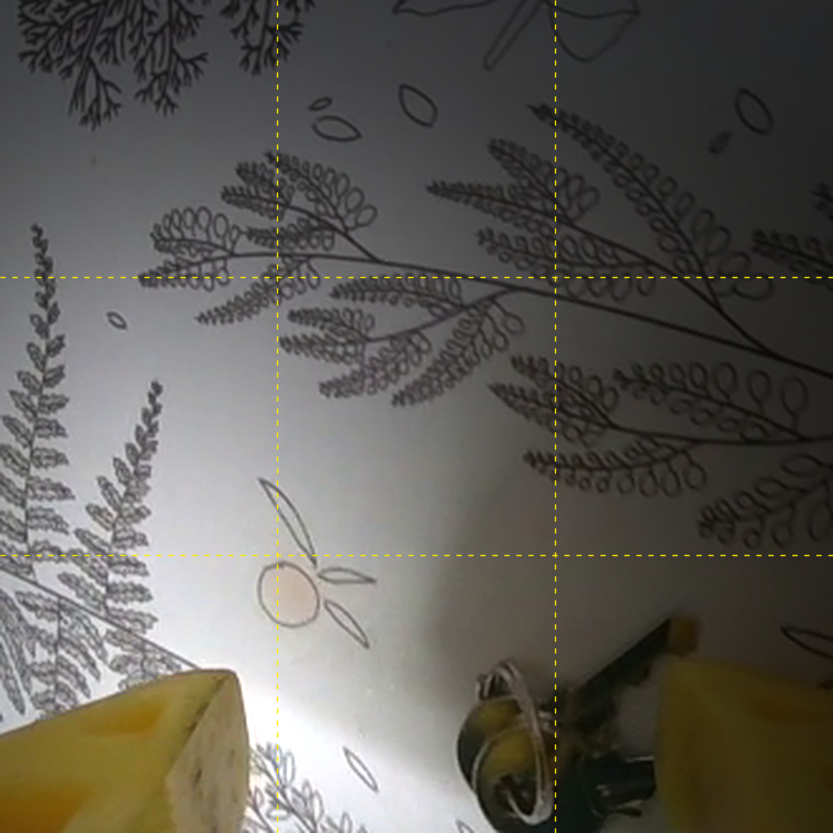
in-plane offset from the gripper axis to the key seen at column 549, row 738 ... Right by 0.9 centimetres / down by 0.7 centimetres.
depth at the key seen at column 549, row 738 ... 9.9 centimetres.
